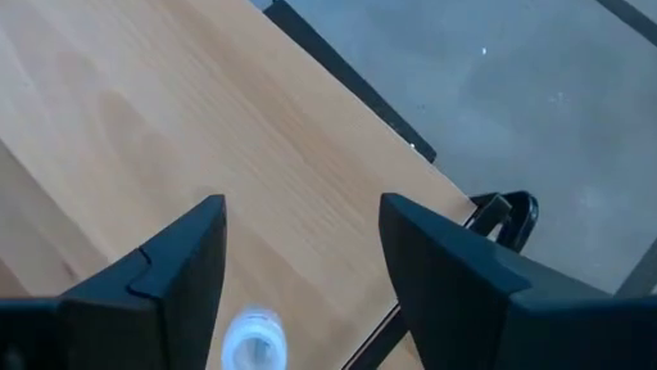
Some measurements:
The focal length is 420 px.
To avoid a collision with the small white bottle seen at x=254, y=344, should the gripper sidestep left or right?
right
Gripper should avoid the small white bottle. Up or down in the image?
up
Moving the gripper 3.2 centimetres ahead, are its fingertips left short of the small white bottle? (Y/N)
Y
